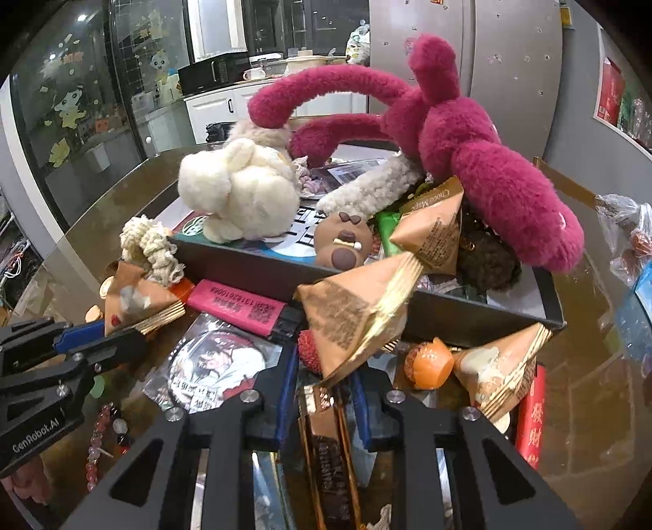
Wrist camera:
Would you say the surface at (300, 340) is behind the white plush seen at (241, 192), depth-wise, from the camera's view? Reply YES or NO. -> NO
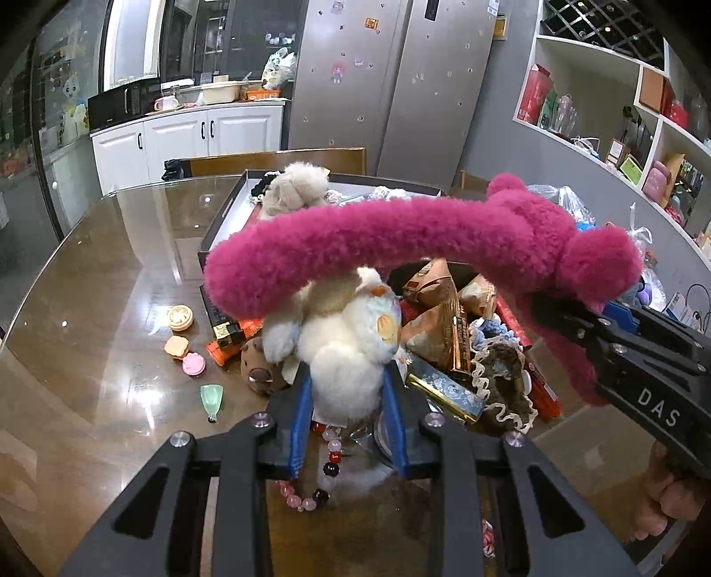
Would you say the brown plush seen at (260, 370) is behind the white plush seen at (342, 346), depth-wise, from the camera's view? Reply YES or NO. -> YES
